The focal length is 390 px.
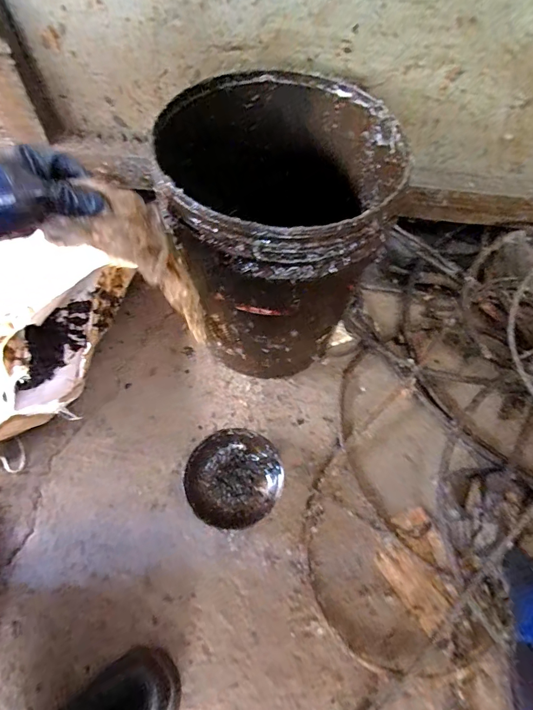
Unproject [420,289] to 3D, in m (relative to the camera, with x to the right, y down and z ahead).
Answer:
(0.331, -0.141, 0.842)

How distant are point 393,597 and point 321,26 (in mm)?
844

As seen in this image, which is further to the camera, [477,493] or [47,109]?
[47,109]

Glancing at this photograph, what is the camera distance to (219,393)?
2.325 feet

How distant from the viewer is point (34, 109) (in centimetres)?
68.4

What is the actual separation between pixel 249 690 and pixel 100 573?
0.254 meters

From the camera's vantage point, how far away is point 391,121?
1.597ft

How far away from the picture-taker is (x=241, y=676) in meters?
0.511

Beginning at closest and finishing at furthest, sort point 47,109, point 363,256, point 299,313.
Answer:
point 363,256
point 299,313
point 47,109

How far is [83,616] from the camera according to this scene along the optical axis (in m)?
0.536

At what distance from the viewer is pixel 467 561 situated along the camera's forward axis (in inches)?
22.41

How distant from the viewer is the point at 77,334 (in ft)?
2.488

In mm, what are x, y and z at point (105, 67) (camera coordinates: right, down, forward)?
(-270, -481, 656)

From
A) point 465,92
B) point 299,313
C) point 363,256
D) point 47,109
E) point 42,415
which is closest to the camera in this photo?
point 363,256

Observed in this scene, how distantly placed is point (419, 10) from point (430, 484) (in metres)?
0.708

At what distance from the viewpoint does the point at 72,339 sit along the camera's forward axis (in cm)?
75.0

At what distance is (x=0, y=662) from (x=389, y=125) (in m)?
0.856

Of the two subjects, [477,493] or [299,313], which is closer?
[299,313]

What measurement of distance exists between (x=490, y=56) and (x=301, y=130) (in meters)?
0.312

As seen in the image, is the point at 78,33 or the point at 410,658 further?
the point at 78,33

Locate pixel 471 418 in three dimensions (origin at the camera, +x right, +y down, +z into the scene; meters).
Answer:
(0.368, 0.114, 0.704)

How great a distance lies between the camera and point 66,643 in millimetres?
522

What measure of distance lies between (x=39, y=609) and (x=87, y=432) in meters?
0.252
